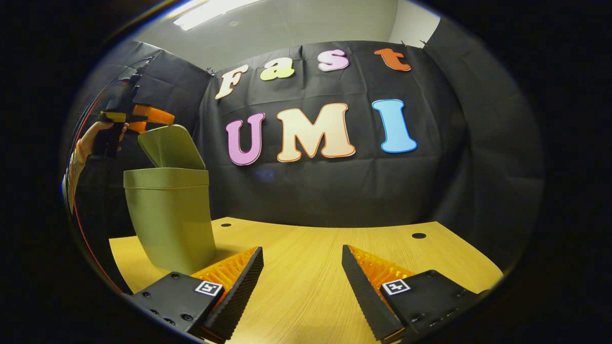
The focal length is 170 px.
The green garbage bin at [170, 217] is how far from the camera? Measure in cm.
=> 23.0
The point at [303, 291] is how far from the camera? Measure in cm.
=> 23.1
The counter at [314, 273] is how far from the camera? Measure in cm.
=> 30.7
